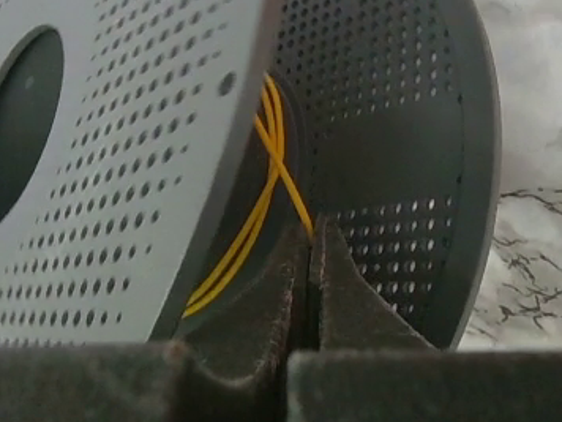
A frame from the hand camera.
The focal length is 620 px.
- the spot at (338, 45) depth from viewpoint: 16.7 centimeters.
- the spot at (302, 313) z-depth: 9.7 centimeters.
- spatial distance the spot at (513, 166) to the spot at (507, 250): 3.0 centimeters.
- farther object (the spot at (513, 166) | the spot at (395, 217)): The spot at (513, 166).
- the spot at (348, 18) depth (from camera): 16.5 centimeters.
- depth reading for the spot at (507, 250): 21.8 centimeters.
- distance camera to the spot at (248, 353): 7.8 centimeters.
